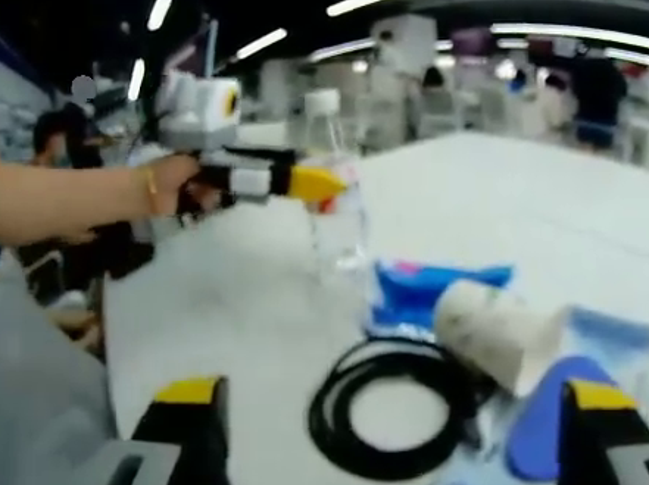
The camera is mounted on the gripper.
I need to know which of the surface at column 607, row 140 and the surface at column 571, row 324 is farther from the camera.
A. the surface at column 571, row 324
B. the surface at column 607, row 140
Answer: B.
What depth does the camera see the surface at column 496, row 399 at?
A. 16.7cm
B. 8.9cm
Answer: A.
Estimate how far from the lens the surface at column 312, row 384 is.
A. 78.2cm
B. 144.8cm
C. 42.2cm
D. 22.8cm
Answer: D.
